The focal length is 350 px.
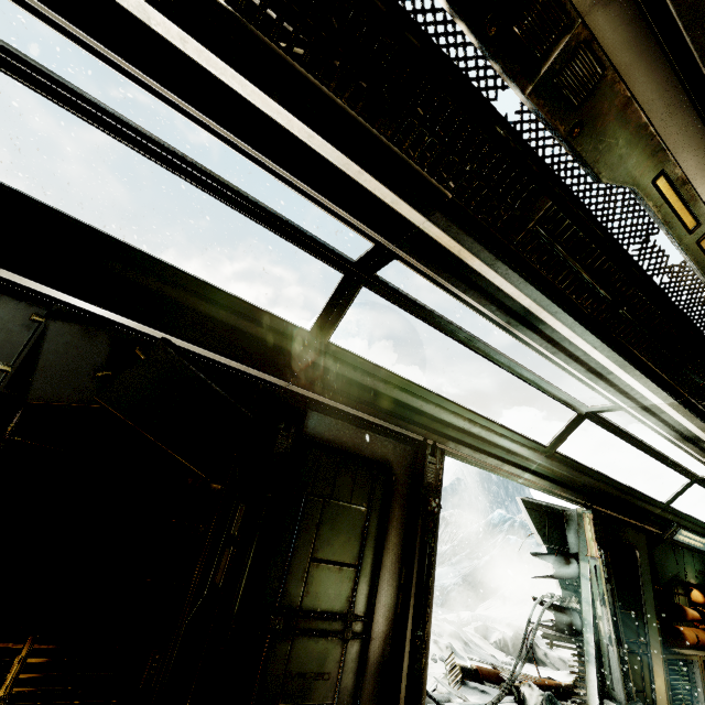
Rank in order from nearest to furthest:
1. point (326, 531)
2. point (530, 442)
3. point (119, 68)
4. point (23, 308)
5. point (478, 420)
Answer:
point (119, 68) < point (23, 308) < point (326, 531) < point (478, 420) < point (530, 442)

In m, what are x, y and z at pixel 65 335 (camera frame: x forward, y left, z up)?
(2.46, 2.00, 0.12)

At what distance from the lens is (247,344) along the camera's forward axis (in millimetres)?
2975

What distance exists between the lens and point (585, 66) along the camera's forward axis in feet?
6.20

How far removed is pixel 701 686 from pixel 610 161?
9.27m

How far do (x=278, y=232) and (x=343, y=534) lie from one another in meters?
2.70

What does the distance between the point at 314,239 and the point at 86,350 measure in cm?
182

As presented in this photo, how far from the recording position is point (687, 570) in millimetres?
7035

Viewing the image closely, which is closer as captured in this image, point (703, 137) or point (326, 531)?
point (703, 137)

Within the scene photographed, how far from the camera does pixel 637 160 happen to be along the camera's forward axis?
222 cm

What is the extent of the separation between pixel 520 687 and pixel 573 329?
527 cm

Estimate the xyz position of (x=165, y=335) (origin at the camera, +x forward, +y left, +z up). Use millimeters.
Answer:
(2777, 1471, 135)

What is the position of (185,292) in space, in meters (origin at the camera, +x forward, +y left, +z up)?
(2.67, 1.26, 0.45)

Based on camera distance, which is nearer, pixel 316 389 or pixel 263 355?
pixel 263 355

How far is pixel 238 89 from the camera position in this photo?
1.80 m

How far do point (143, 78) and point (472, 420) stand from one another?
398 centimetres

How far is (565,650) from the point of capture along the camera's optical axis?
9.98 m

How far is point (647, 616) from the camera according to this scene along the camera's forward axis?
5617 millimetres

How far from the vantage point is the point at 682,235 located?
259 cm

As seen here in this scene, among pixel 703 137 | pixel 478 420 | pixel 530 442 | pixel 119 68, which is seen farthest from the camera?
pixel 530 442

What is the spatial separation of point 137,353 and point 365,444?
2202mm

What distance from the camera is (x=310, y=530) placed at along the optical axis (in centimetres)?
310

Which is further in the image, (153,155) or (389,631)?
(389,631)
